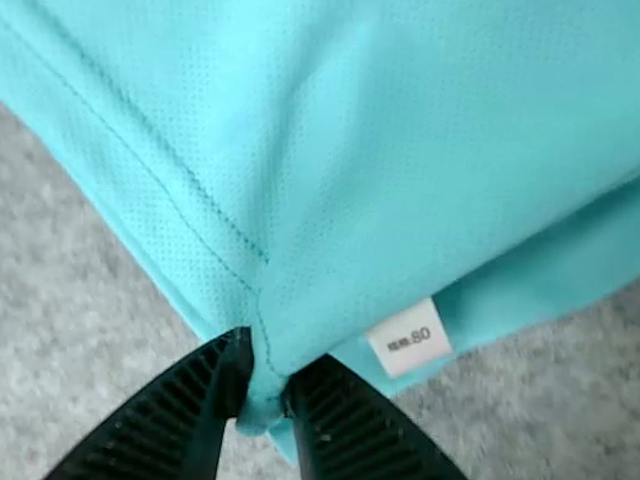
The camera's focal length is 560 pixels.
Looking through the camera, the spot at pixel (194, 294) is about 13 centimetres away.
The picture puts the spot at pixel (91, 90) at a depth of 12 centimetres.
Relative to the camera, the spot at pixel (36, 339) sits at a depth of 14 centimetres.
The distance from the spot at pixel (36, 339) to the spot at pixel (491, 280) is 11 centimetres.
